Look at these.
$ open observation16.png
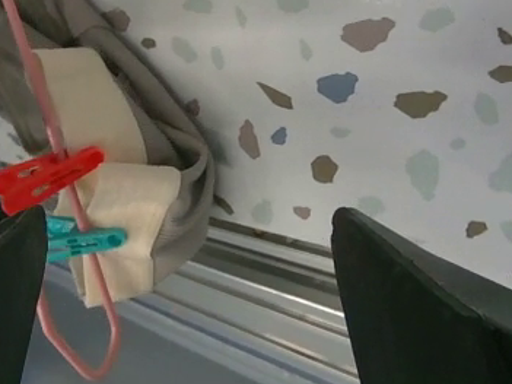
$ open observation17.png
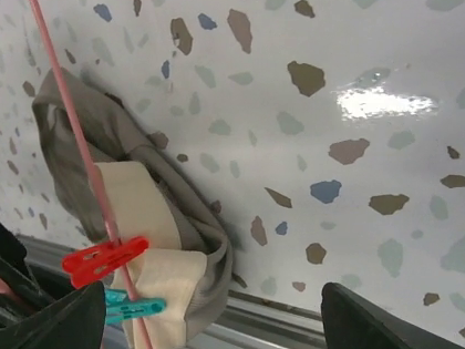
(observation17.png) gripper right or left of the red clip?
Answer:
right
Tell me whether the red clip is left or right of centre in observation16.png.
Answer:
left
